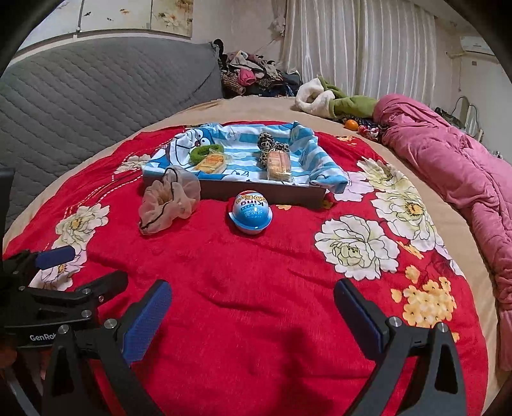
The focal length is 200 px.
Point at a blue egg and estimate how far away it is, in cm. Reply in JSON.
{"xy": [251, 214], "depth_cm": 21.9}
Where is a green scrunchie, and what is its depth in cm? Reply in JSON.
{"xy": [198, 153], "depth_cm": 40.8}
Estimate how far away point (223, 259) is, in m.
0.200
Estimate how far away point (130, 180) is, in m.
0.343
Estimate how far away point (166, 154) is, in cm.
35.3
